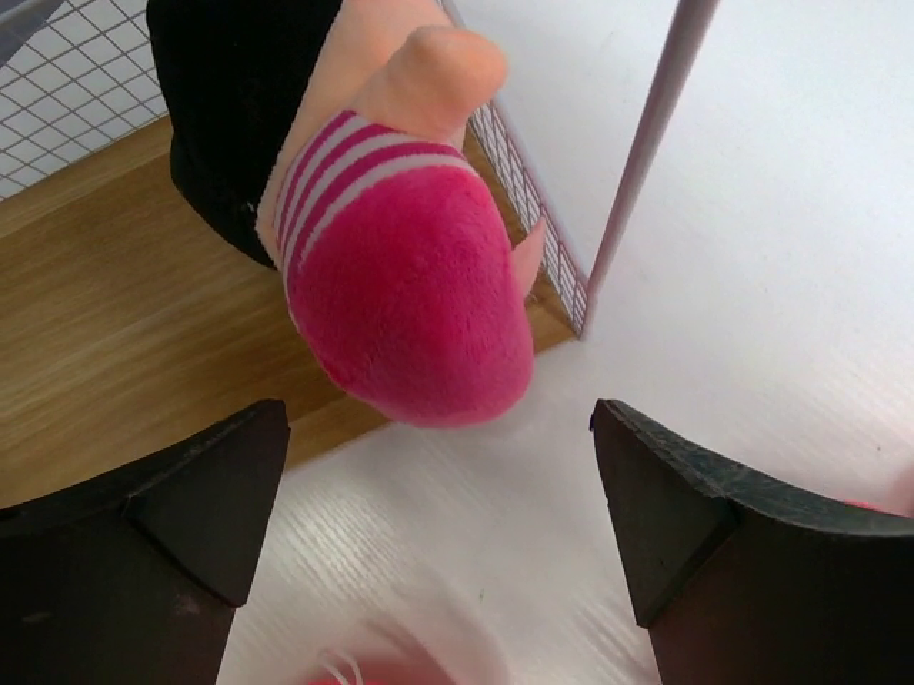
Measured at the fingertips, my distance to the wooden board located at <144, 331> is 17.8 centimeters.
